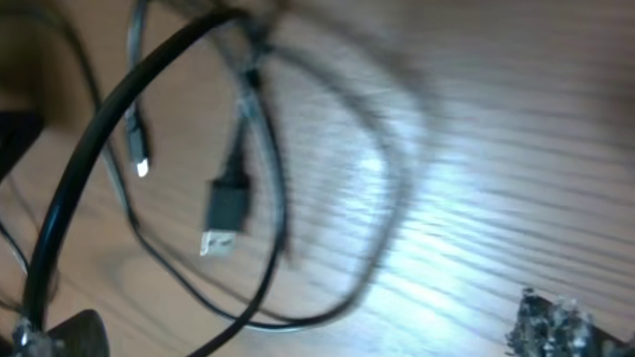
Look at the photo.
<question>Estimate the camera's range to point (395, 139).
1: 0.302 m
2: 0.146 m</question>
<answer>2</answer>
<question>Estimate the camera's range to point (430, 104).
1: 0.062 m
2: 0.013 m
3: 0.137 m
4: 0.028 m</question>
<answer>3</answer>
<question>Estimate the camera's range to point (605, 291).
1: 0.137 m
2: 0.277 m</question>
<answer>1</answer>
<question>Estimate the camera's range to point (455, 129).
1: 0.137 m
2: 0.603 m
3: 1.265 m
4: 0.287 m</question>
<answer>1</answer>
